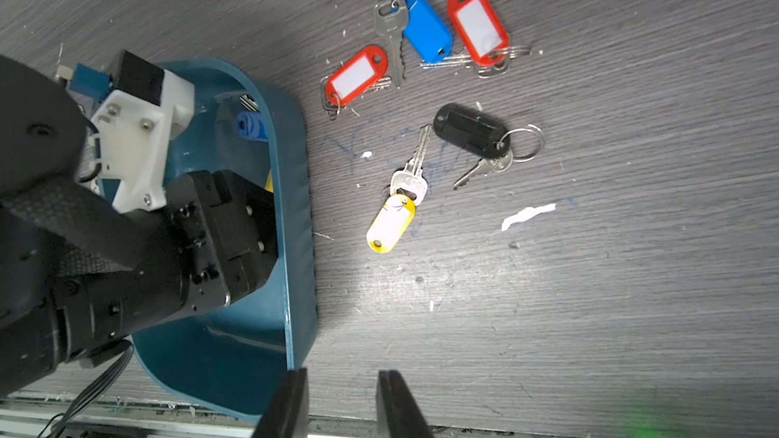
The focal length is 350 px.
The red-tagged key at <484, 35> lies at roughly 0.213 meters from the camera.
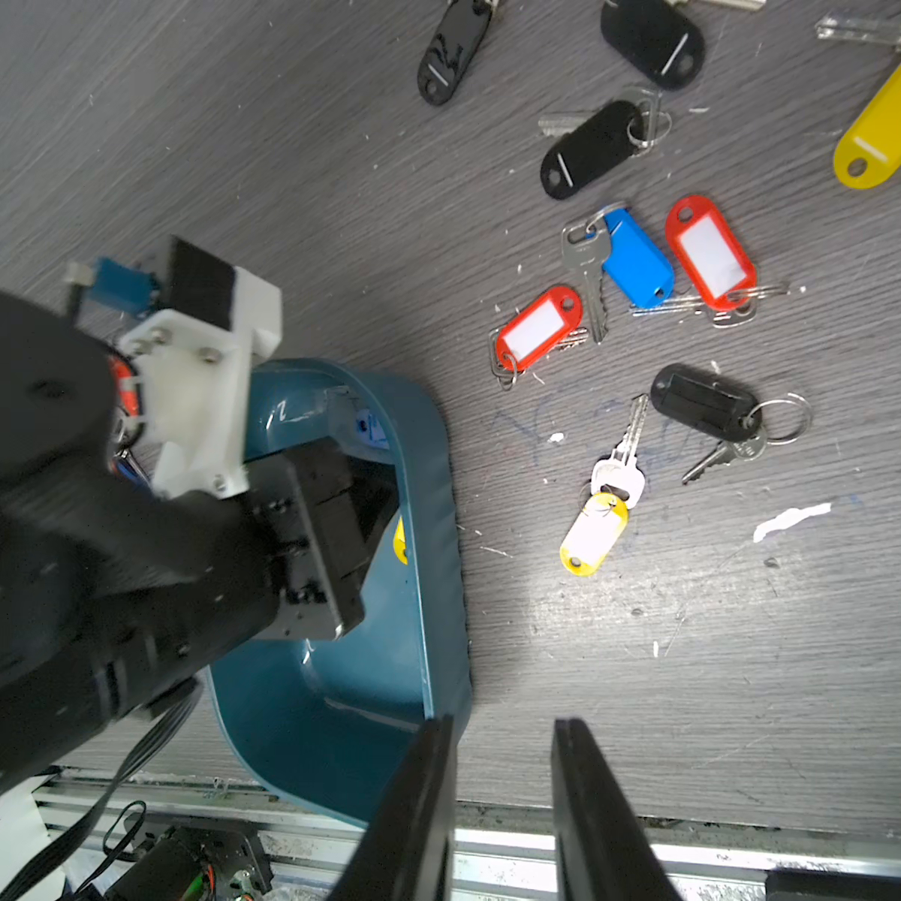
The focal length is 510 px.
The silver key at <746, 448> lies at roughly 0.226 meters from the camera.
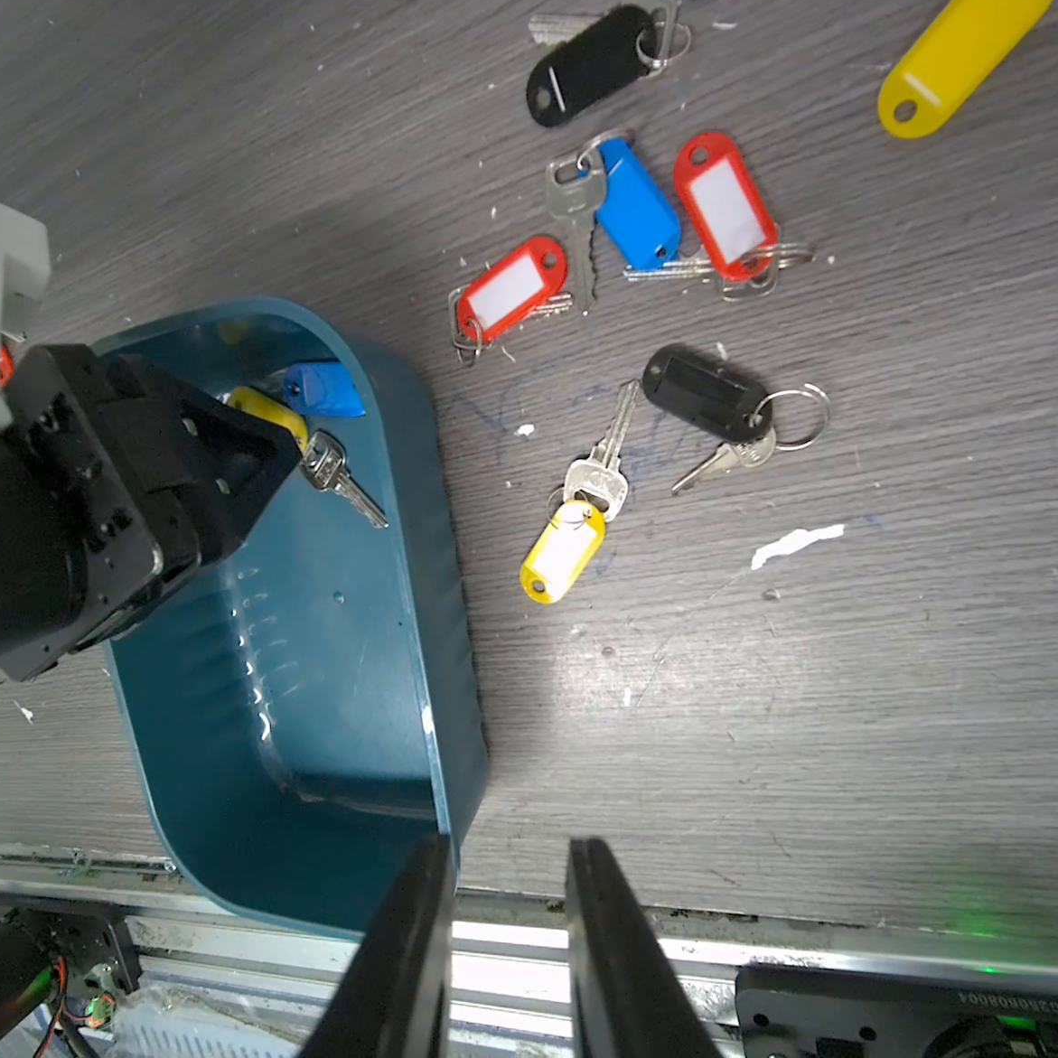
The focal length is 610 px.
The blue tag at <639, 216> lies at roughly 0.220 meters from the camera.
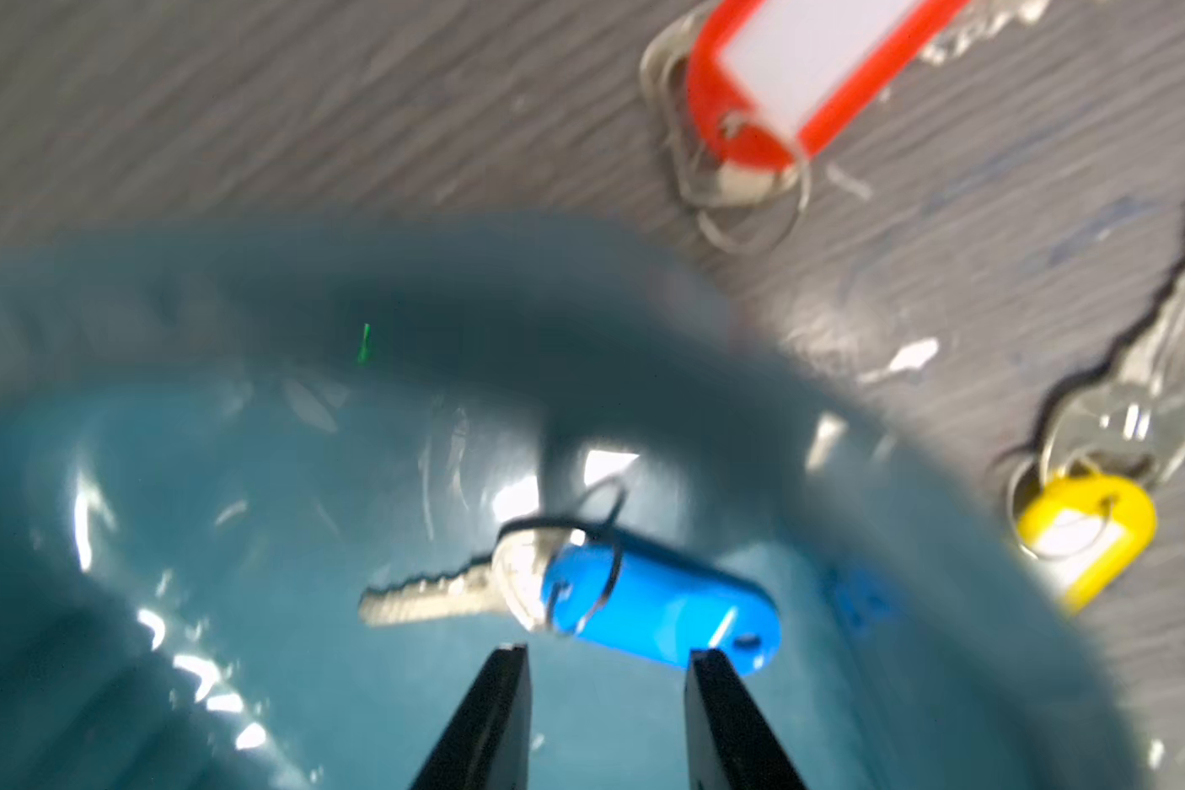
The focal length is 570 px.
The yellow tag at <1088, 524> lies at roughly 0.096 meters from the camera.
